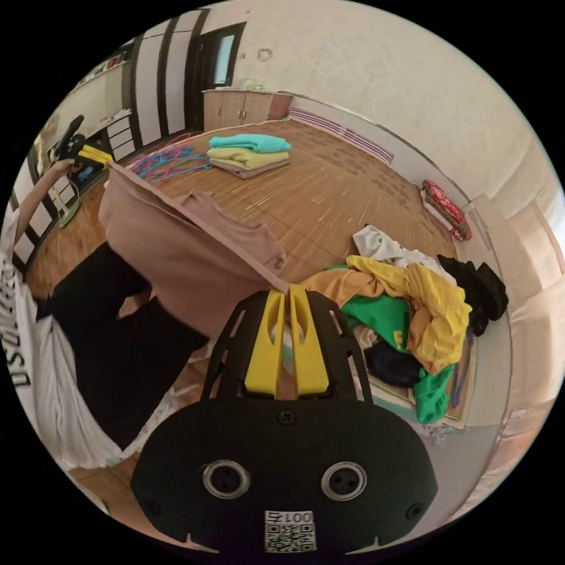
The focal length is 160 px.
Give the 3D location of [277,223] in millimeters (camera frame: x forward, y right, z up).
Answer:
(487, -23, 198)

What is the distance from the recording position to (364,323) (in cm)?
36.7

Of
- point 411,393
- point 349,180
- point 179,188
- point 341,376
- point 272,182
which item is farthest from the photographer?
point 349,180

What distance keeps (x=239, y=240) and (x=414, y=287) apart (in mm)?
450

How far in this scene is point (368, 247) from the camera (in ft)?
1.507

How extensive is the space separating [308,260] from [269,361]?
405 millimetres

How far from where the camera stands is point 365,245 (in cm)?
46.7

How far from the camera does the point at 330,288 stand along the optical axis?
36.3 centimetres

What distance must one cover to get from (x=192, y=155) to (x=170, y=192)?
34.0cm

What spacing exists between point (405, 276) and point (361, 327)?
18.6cm

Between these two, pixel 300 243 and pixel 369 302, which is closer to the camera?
pixel 369 302

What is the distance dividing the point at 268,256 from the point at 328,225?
269mm

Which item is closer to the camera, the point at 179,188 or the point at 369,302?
the point at 369,302

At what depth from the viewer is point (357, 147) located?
3.940 feet

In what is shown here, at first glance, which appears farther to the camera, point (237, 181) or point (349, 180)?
point (349, 180)

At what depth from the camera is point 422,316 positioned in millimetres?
301

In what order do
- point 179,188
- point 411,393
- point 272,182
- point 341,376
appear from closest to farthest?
1. point 341,376
2. point 411,393
3. point 179,188
4. point 272,182

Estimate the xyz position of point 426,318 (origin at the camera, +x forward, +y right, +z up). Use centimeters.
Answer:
(29.4, 32.7, -7.1)

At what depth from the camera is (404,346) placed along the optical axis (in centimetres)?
33.4

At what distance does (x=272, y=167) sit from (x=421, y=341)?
82.4 centimetres

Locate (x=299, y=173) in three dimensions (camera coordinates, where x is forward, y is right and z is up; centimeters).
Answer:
(66.8, 7.1, 53.6)

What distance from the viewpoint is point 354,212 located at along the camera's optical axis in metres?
0.622

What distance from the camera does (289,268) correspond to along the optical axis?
16.78 inches
